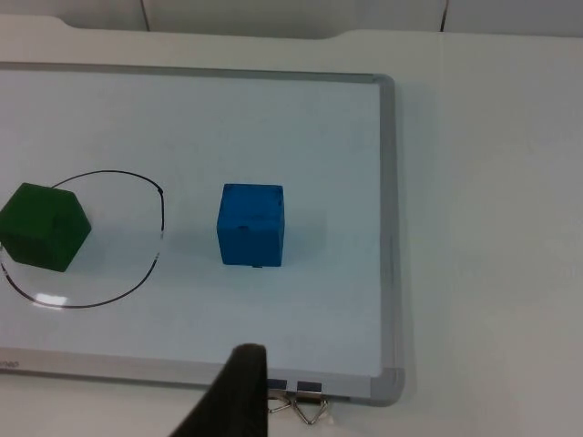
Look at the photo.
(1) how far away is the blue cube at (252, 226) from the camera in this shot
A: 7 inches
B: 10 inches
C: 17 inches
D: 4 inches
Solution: C
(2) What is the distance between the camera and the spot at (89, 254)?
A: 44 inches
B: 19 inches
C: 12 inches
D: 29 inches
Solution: B
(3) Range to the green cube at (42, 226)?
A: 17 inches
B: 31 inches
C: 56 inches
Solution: A
